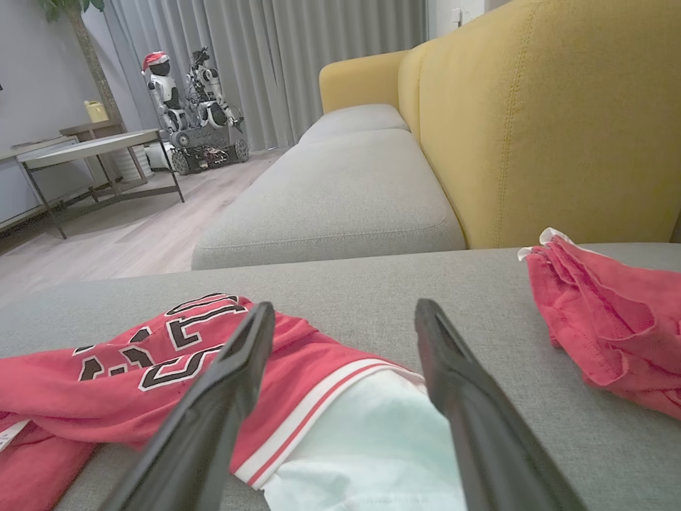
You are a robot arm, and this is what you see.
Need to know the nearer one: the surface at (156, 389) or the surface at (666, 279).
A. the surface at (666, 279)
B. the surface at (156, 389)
B
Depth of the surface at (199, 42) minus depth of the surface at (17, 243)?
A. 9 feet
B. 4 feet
B
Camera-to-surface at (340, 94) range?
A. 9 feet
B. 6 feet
A
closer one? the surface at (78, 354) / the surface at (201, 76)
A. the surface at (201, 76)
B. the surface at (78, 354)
B
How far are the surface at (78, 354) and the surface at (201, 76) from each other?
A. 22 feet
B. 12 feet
B
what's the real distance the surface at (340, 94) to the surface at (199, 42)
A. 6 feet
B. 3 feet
A
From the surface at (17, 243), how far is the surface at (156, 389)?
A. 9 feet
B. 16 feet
A
